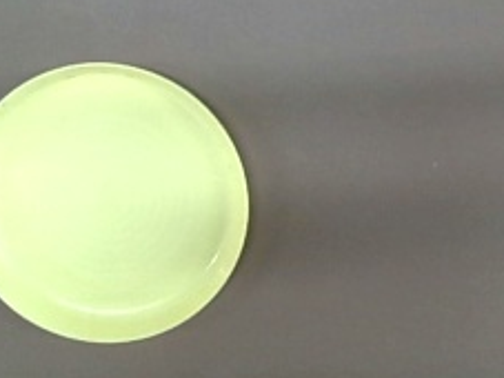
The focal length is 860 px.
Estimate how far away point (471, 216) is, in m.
0.57
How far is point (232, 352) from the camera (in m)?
0.58
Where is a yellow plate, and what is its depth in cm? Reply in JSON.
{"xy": [105, 203], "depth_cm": 56.3}
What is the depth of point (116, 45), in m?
0.55
